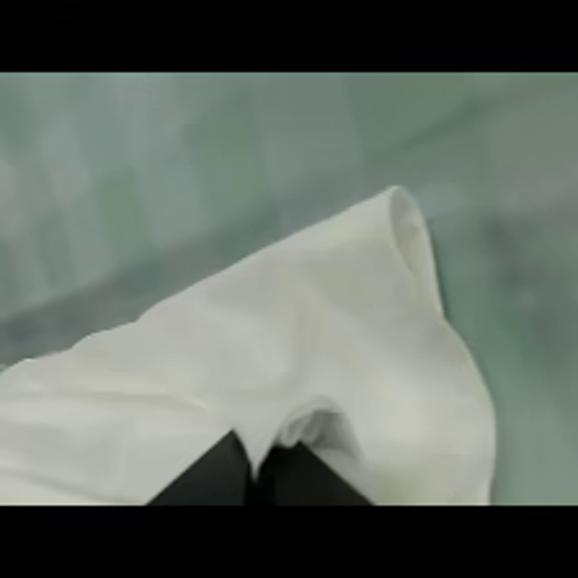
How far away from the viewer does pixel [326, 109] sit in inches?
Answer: The distance from the camera to pixel [326, 109] comes out to 7.5 inches.
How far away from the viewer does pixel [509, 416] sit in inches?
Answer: The distance from the camera to pixel [509, 416] comes out to 6.7 inches.
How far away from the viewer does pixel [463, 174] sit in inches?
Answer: The distance from the camera to pixel [463, 174] comes out to 6.4 inches.
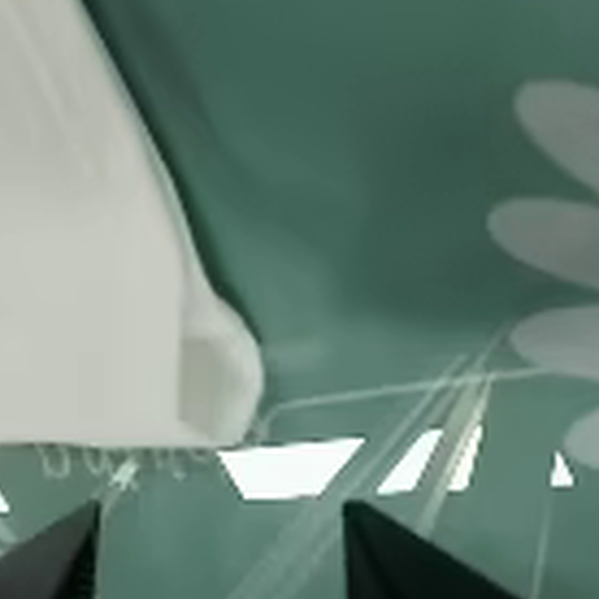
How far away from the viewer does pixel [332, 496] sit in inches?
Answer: The distance from the camera to pixel [332, 496] comes out to 8.6 inches.
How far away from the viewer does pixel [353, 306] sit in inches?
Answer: The distance from the camera to pixel [353, 306] comes out to 7.4 inches.
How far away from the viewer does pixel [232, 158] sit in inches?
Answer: The distance from the camera to pixel [232, 158] comes out to 7.3 inches.
